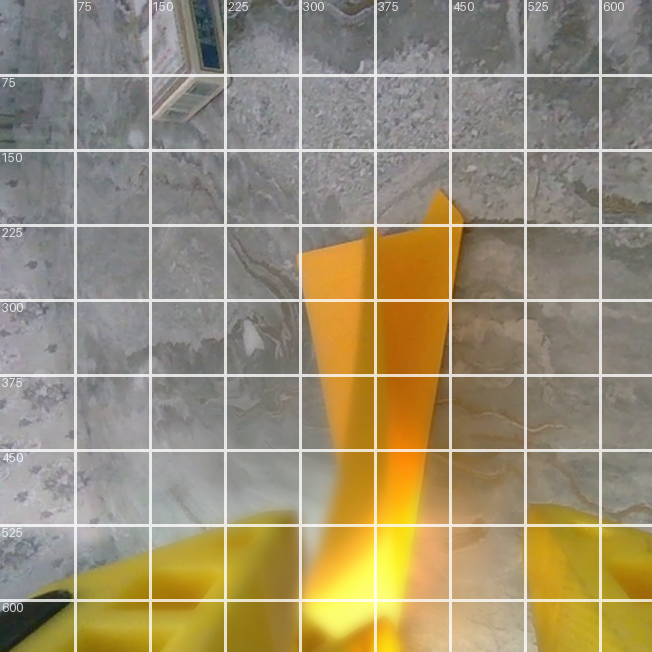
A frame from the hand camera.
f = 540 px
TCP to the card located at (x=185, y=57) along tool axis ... 188 millimeters
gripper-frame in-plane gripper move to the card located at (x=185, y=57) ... left: 95 millimeters and up: 81 millimeters
